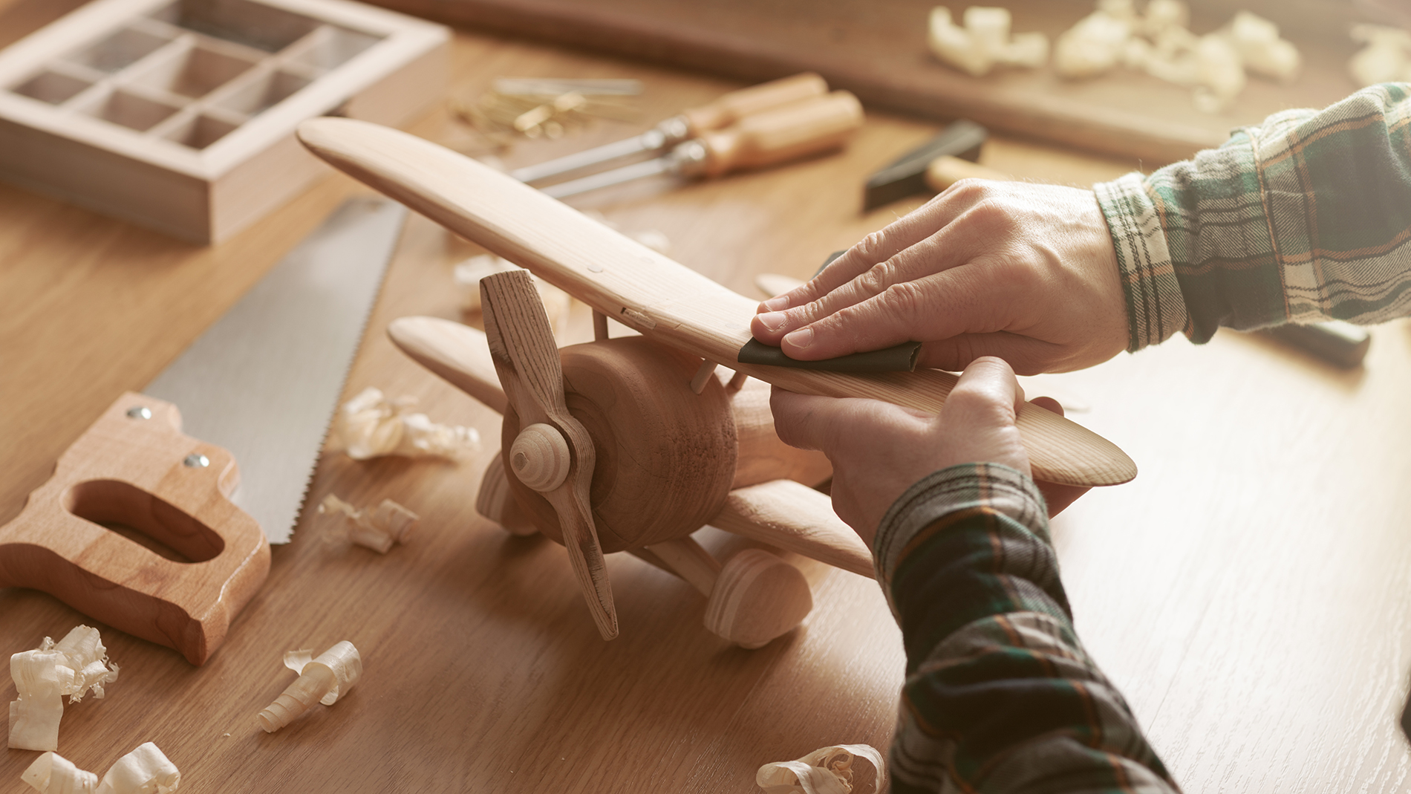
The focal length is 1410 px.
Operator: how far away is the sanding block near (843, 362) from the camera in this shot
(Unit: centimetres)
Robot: I'd say 60.2 cm.
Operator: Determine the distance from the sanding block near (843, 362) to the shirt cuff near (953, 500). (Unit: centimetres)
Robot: About 9.7 cm apart.
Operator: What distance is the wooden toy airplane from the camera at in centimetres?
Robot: 60.7 cm from the camera.
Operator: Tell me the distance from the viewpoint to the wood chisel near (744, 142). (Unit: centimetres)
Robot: The depth is 103.4 cm.
